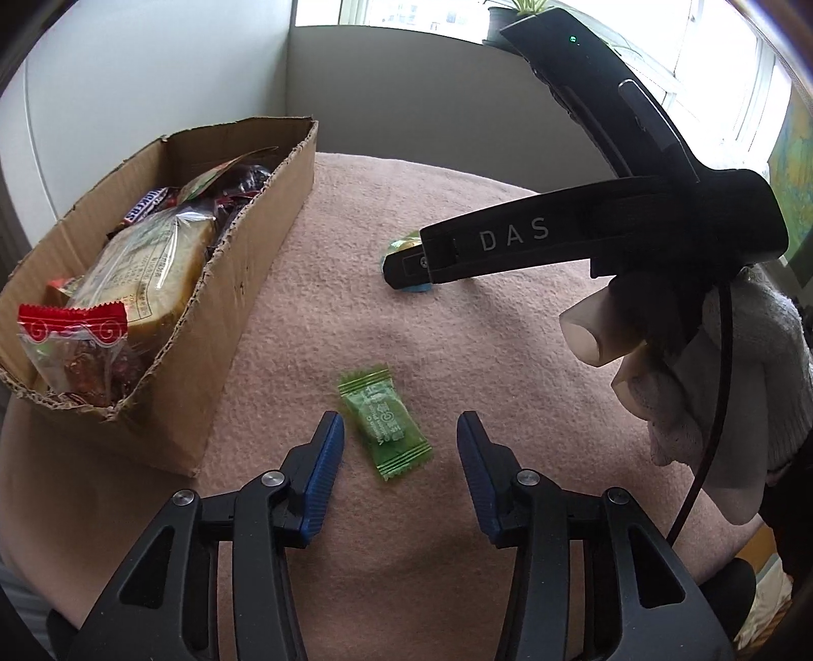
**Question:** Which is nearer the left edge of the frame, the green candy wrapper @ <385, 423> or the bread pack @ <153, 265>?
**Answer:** the bread pack

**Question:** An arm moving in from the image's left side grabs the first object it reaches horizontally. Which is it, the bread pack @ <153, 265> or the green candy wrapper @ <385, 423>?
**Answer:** the bread pack

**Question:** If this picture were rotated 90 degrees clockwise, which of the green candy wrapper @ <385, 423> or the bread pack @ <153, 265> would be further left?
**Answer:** the green candy wrapper

